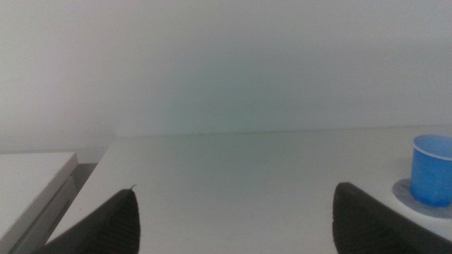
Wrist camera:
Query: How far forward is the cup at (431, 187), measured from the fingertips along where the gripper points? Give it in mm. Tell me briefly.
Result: 241 millimetres from the fingertips.
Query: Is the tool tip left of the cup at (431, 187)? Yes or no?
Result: yes
